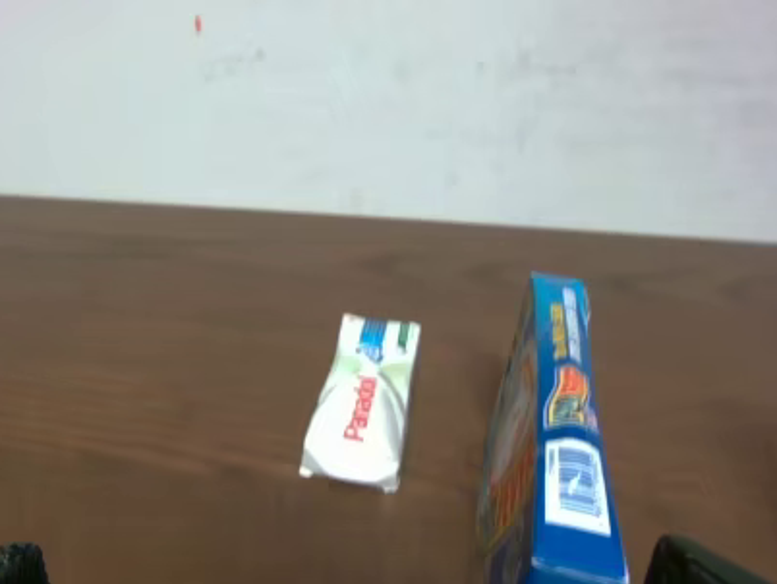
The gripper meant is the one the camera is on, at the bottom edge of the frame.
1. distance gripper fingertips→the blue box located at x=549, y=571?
About 0.095 m
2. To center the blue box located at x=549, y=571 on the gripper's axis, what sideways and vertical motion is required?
Right: 0.058 m / down: 0.054 m
